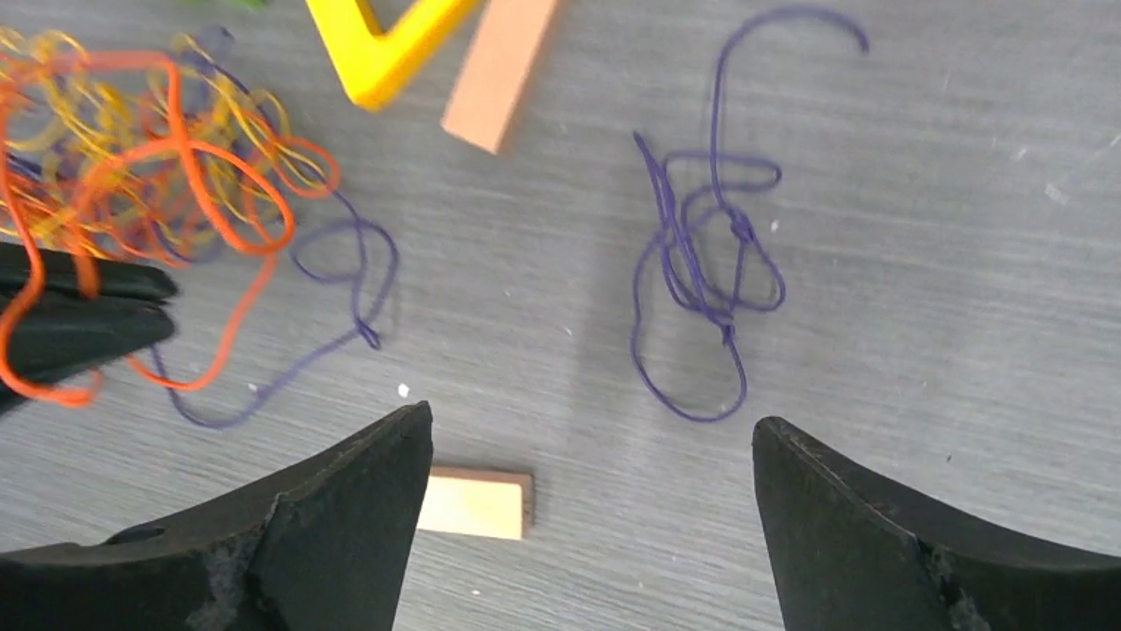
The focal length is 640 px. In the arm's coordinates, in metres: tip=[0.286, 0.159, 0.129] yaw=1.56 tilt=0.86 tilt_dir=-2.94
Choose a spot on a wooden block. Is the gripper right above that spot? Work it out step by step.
Wooden block: pixel (514, 30)
Where the gripper would land: (662, 382)
Error right in the picture ≈ -0.055 m
Error up in the picture ≈ 0.138 m
Picture right, in the arm's axes = (cos(yaw), sin(yaw)) = (cos(1.56), sin(1.56)) = (0.011, 1.000)
Picture up, in the arm's axes = (-sin(yaw), cos(yaw)) = (-1.000, 0.011)
Move = error right × picture right + error up × picture up = -0.055 × (0.011, 1.000) + 0.138 × (-1.000, 0.011) = (-0.139, -0.053) m
Target = tip + move = (0.286, 0.159) + (-0.139, -0.053) = (0.147, 0.106) m
Distance to move = √((-0.139)² + (-0.053)²) = 0.149 m
Lined up (within 0.02 m)? 0.149 ≥ 0.02, so no
